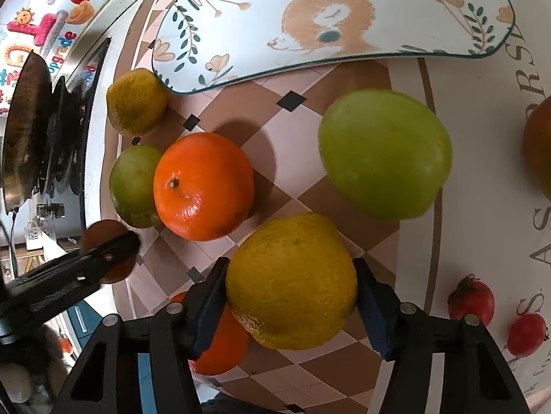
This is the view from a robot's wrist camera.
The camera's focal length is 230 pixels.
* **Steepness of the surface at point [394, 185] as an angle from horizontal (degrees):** 30 degrees
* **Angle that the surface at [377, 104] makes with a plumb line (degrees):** 64 degrees
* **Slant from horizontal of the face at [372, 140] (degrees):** 14 degrees
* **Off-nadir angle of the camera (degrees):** 24 degrees
